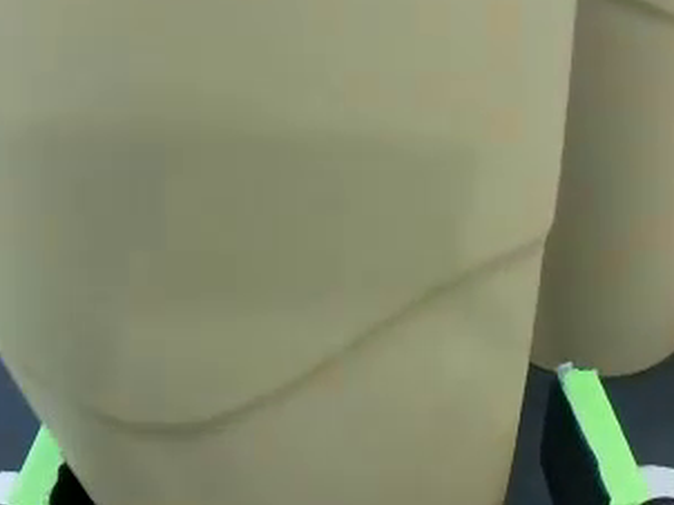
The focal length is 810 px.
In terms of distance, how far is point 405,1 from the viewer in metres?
0.06

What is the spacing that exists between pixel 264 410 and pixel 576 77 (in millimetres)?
98

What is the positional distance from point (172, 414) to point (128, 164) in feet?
0.10

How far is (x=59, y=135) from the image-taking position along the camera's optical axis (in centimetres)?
6.3

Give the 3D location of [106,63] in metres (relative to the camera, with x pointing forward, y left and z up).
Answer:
(0.059, 0.018, 0.014)

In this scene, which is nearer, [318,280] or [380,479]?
[318,280]

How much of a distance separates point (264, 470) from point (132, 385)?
20mm

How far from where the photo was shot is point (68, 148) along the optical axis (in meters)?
0.06

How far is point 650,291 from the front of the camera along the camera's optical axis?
0.19 meters

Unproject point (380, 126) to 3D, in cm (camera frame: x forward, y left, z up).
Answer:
(6.7, -0.4, 1.1)

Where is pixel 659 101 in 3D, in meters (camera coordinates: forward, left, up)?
(0.151, -0.065, 0.029)

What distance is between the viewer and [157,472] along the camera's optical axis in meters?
0.09

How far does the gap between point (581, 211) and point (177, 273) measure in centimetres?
12.1

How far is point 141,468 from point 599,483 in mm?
62

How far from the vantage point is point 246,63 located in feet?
0.20

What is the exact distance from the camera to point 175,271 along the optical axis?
7.3 cm

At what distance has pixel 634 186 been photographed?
0.17 metres

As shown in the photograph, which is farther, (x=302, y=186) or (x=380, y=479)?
(x=380, y=479)

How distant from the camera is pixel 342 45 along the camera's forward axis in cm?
6.1

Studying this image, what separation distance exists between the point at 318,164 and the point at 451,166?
0.045ft
